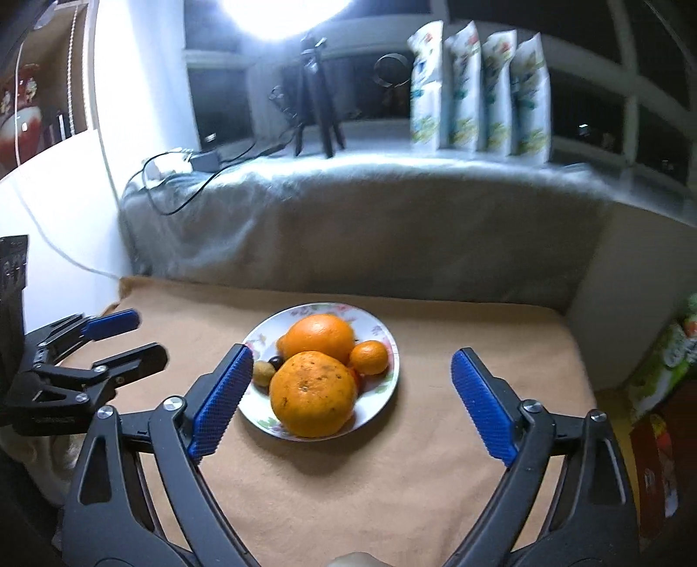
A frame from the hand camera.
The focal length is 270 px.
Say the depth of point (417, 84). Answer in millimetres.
~353 millimetres
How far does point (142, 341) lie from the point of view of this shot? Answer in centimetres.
~33.8 centimetres
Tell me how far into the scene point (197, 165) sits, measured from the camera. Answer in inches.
~15.6 inches
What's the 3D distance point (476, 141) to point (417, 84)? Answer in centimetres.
~13.6 centimetres
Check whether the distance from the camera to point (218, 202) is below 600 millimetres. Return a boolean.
true
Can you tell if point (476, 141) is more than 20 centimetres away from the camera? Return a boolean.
true
